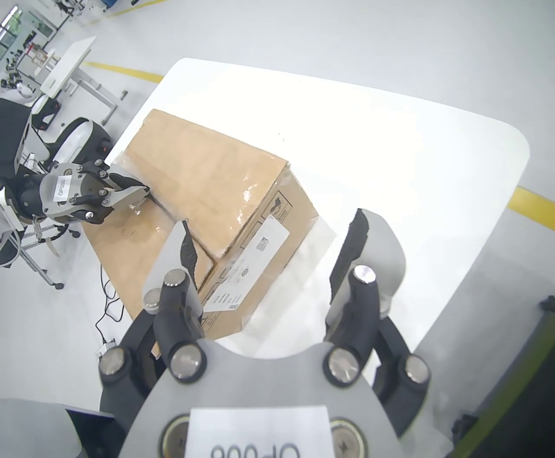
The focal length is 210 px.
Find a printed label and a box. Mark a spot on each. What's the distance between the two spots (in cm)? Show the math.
Printed label: at (262, 247), depth ≈ 24.7 cm
Box: at (241, 201), depth ≈ 21.5 cm
Offset in the image plane ≈ 5.5 cm
Depth offset = 24.7 - 21.5 = 3.2 cm
Distance = sqrt(offset in the image plane^2 + depth offset^2) = sqrt(5.5^2 + 3.2^2) = 6.4 cm
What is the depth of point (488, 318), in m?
0.620
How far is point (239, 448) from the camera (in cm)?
4.2
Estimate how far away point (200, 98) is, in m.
0.601
